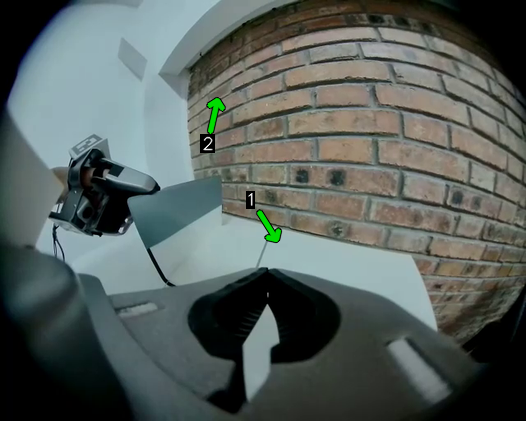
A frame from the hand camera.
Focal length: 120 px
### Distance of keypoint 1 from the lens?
About 31 cm.

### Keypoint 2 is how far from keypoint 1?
About 49 cm.

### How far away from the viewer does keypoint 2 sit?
About 34 cm.

